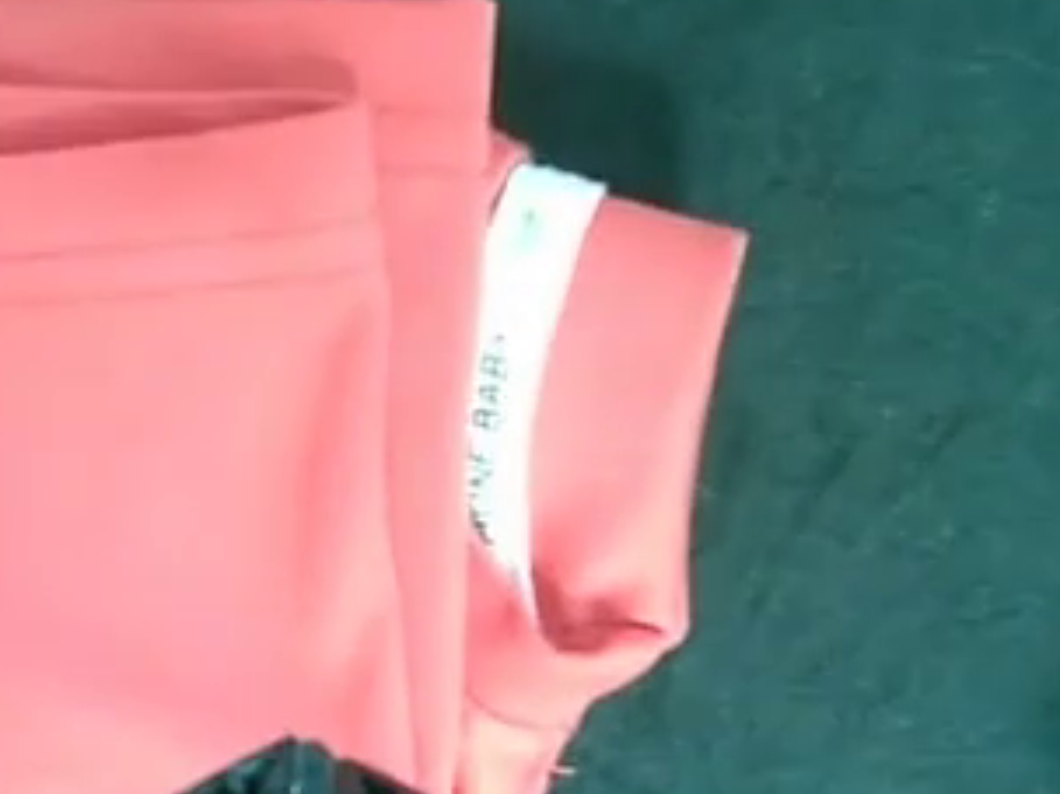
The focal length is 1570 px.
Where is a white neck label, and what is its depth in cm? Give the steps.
Location: (509, 376)
Edge pixels: (489, 553), (552, 170)
Span in pixels = sqrt((552 - 489)^2 + (553 - 170)^2) = 388 px
Actual span ≈ 4.4 cm
Distance = focal length * actual span / span in pixels = 1570 * 4.4 / 388 = 17.8 cm
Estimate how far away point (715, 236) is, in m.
0.18
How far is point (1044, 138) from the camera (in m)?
0.20
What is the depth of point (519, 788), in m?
0.20
